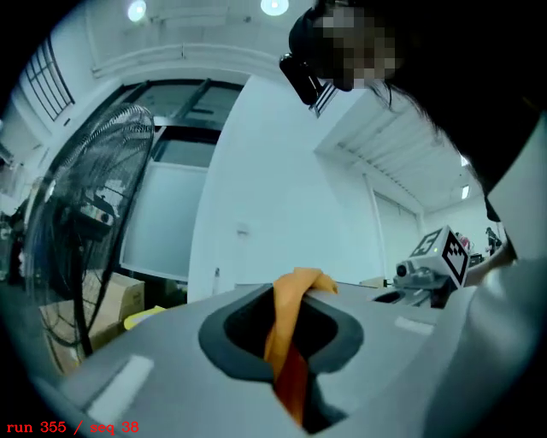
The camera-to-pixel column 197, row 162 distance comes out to 4.6 feet.
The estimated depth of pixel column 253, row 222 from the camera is 3.4 feet.
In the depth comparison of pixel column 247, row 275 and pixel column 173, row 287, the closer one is pixel column 247, row 275.
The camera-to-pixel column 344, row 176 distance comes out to 5.4 feet.
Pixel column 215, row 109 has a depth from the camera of 5.8 feet.
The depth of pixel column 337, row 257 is 4.0 feet.
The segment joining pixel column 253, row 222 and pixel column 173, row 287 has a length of 3.8 feet.
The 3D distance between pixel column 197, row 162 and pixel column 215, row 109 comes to 4.4 feet.
